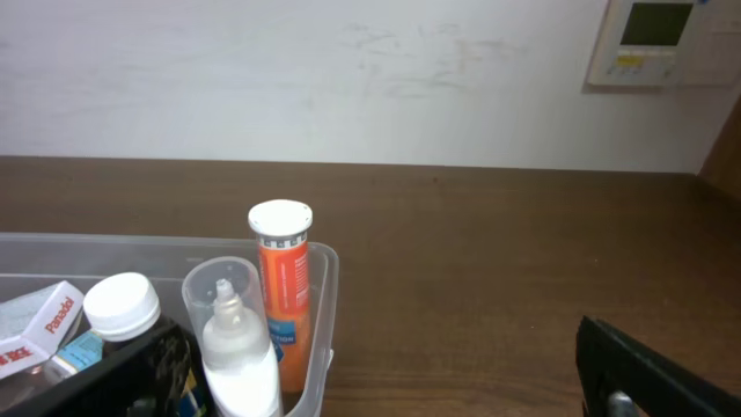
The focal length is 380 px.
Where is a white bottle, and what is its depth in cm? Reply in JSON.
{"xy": [240, 360], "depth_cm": 15.5}
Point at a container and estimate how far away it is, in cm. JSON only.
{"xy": [44, 260], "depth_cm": 25.8}
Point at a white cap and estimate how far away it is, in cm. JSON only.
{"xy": [122, 301], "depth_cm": 18.2}
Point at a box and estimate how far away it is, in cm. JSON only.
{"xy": [37, 314], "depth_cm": 23.7}
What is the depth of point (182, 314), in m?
0.283
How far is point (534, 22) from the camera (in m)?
0.510
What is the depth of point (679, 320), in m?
0.336
